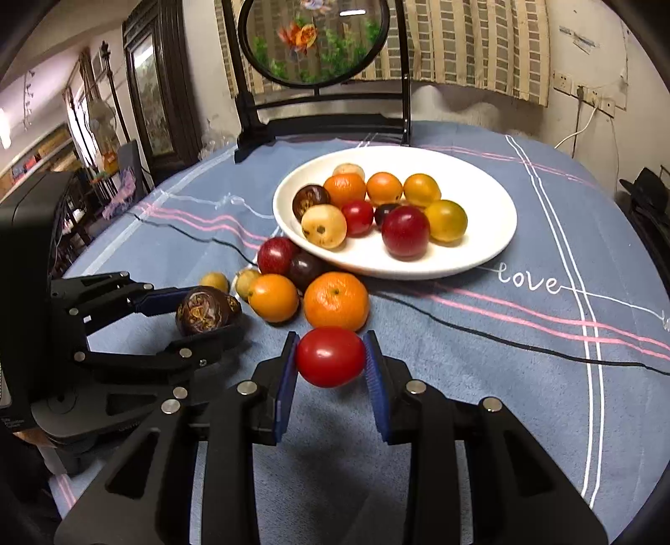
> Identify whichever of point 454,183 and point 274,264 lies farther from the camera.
point 454,183
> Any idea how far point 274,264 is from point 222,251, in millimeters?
about 86 millimeters
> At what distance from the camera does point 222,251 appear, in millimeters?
about 247 millimeters
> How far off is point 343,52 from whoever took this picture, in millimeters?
about 332 millimeters
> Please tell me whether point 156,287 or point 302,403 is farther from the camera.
point 156,287
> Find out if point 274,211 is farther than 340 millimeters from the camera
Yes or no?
no
